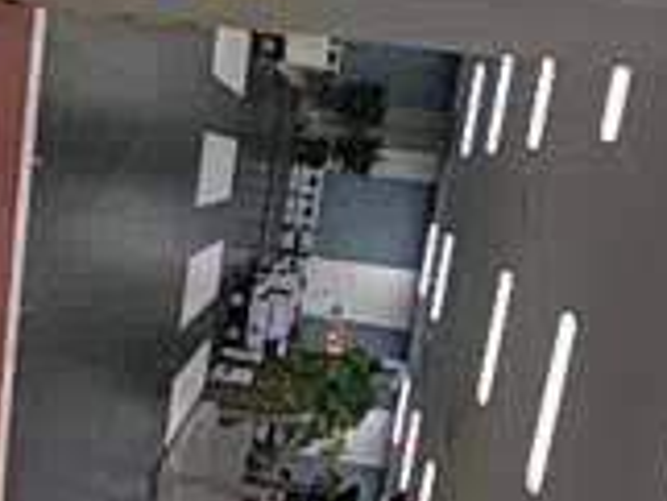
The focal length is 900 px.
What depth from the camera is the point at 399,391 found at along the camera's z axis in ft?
35.492

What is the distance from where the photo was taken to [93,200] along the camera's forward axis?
388.4cm

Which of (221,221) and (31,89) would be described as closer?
(31,89)

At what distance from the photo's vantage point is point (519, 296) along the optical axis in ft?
26.346

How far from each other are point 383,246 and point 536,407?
5077mm

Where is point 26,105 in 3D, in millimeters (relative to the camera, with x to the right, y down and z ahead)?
(-1044, -497, 2980)

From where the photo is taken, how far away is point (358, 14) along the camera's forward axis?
7.327 feet

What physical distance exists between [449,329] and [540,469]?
433.5 cm

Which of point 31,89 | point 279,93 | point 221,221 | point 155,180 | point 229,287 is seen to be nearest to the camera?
point 31,89

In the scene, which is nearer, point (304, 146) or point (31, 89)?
point (31, 89)

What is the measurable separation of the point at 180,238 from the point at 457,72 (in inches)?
245.88

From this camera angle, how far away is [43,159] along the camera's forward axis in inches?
125.18

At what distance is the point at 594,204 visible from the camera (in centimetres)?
631.9

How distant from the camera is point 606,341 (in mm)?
5530

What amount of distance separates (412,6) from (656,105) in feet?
12.253

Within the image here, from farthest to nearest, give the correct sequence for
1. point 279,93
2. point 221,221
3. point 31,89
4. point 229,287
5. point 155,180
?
point 279,93 > point 229,287 > point 221,221 > point 155,180 > point 31,89

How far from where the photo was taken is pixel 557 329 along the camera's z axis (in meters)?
6.652

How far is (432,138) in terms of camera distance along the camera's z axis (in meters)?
11.537

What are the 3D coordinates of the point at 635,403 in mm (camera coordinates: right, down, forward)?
(1522, 803, 4889)

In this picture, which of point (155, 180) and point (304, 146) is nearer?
point (155, 180)

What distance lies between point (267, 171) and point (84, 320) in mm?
7135

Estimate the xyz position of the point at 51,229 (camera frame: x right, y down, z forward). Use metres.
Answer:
(-1.096, -0.084, 3.385)

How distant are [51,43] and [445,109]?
8.677m
